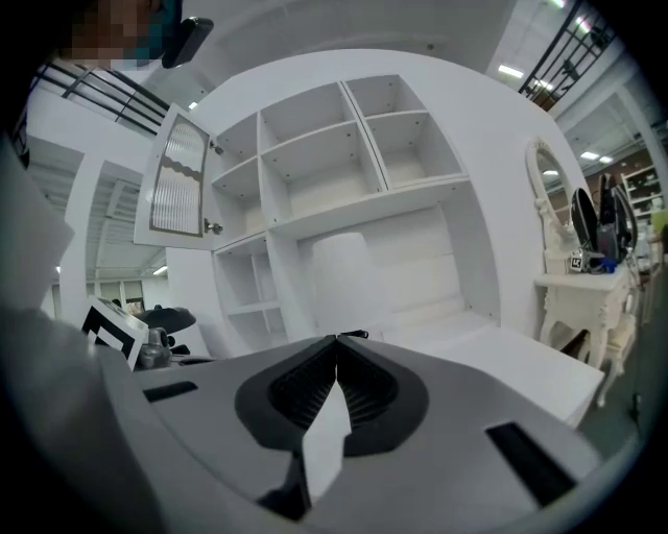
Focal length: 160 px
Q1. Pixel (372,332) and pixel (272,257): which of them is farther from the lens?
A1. Pixel (372,332).

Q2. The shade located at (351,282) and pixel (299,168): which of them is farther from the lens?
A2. Pixel (299,168).

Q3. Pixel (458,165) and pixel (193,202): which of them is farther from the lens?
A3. Pixel (193,202).

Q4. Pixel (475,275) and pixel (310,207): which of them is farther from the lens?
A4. Pixel (310,207).

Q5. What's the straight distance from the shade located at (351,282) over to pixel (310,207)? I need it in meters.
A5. Approximately 0.588 m.

